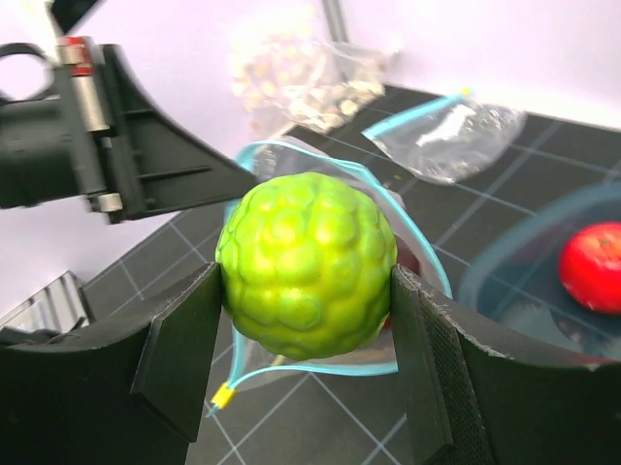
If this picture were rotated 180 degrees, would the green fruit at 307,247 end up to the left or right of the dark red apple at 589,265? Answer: right
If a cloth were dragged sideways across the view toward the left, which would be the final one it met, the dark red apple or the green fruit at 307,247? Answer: the green fruit
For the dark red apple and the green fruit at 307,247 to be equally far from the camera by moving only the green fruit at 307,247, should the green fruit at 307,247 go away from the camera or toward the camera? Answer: away from the camera
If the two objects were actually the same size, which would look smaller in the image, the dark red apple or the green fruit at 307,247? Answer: the dark red apple
